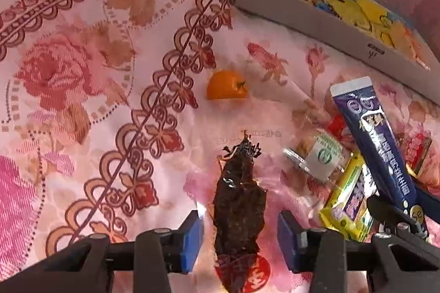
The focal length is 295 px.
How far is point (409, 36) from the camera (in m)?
0.386
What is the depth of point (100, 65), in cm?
22.8
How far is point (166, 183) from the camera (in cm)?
20.2
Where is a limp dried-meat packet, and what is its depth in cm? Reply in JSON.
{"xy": [238, 217], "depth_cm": 14.6}
